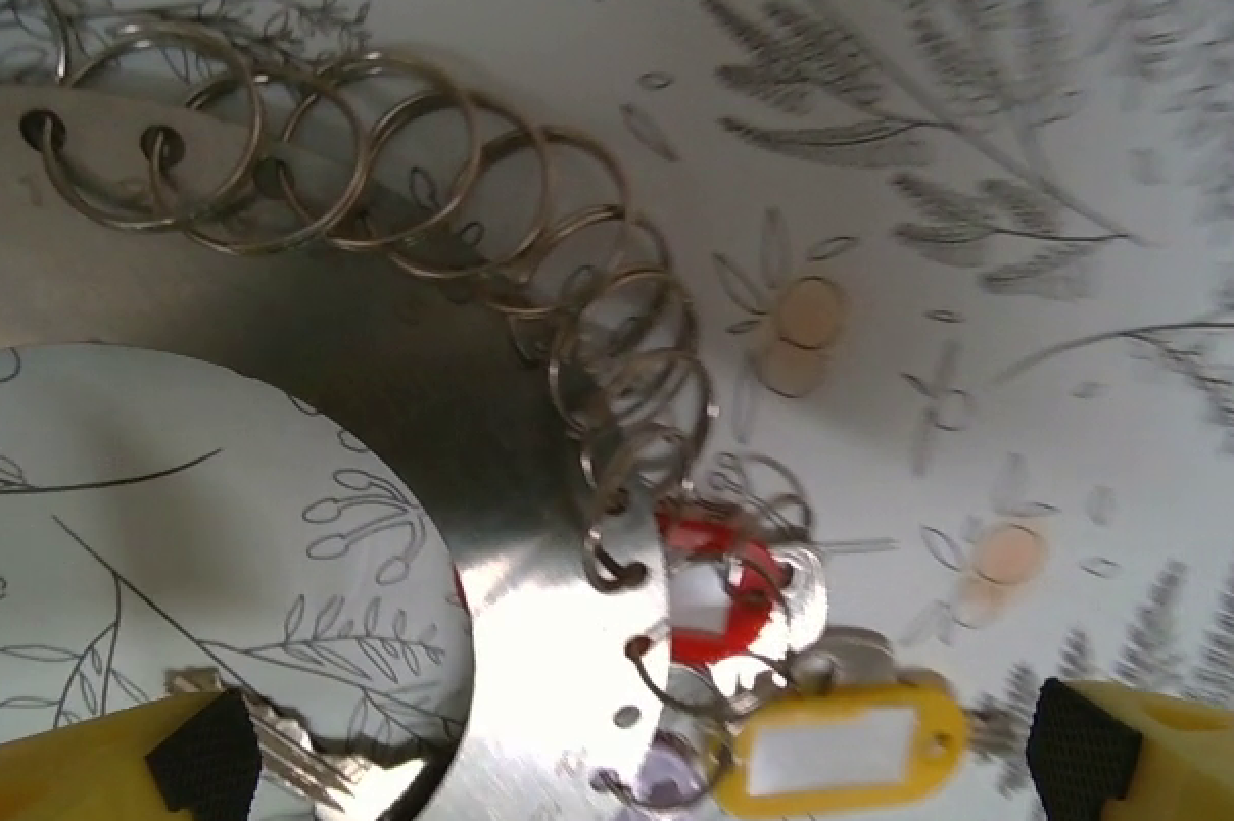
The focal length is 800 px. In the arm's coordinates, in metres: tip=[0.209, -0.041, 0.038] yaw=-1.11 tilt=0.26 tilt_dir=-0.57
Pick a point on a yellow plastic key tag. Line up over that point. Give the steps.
Yellow plastic key tag: pixel (844, 750)
Where the gripper would land: (607, 634)
Error right in the picture ~ 0.044 m
Error up in the picture ~ -0.035 m
Picture right, in the arm's axes = (cos(yaw), sin(yaw)) = (cos(-1.11), sin(-1.11)) = (0.445, -0.896)
Picture up, in the arm's axes = (-sin(yaw), cos(yaw)) = (0.896, 0.445)
Move = error right * picture right + error up * picture up = 0.044 * (0.445, -0.896) + (-0.035) * (0.896, 0.445) = (-0.012, -0.055) m
Goal = tip + move = (0.209, -0.041) + (-0.012, -0.055) = (0.197, -0.096) m
Length of the move = sqrt((-0.012)**2 + (-0.055)**2) = 0.056 m
Already lined up (within 0.02 m)? 0.056 >= 0.02, so no
